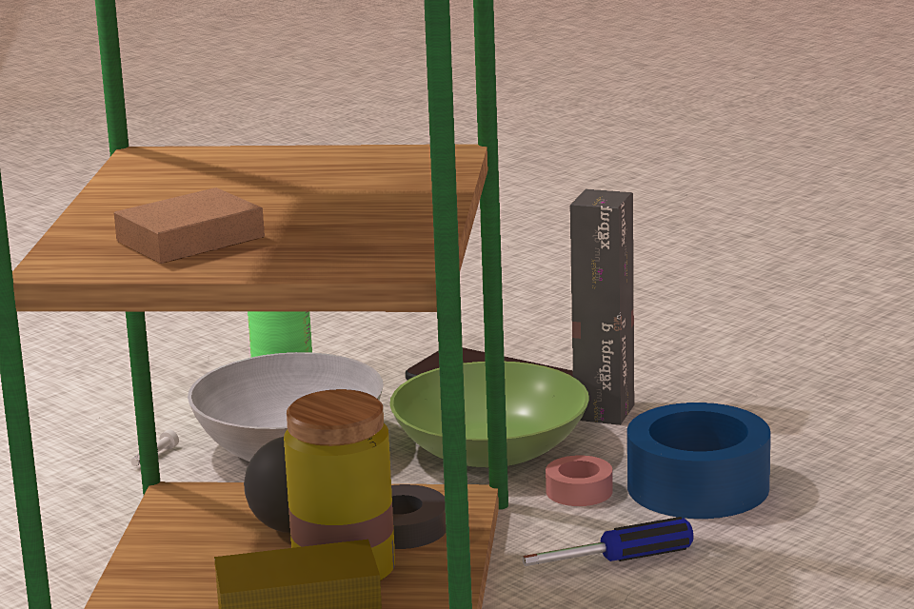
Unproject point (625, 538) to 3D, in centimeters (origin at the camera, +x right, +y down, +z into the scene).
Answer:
(12.2, 16.8, 151.8)

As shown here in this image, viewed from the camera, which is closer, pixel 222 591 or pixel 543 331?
pixel 222 591

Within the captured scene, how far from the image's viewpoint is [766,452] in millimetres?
1602

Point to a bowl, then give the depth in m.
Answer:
(269, 394), 1.780 m

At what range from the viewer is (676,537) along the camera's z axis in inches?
60.15

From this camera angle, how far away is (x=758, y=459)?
1.590 metres

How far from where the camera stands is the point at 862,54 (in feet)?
9.455

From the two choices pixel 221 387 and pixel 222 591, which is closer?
pixel 222 591

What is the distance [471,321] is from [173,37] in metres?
1.280

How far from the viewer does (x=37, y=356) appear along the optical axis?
6.383ft

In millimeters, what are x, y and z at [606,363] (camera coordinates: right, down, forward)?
(123, 49, 1738)

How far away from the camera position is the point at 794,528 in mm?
1567

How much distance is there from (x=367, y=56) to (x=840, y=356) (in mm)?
1253

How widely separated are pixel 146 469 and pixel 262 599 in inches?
11.09

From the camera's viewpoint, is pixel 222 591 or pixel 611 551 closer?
pixel 222 591

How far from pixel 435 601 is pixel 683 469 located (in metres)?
0.239

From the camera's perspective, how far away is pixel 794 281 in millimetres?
2061

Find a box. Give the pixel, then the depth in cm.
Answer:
(188, 225), 130.4 cm

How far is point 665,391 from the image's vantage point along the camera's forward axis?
181.7cm
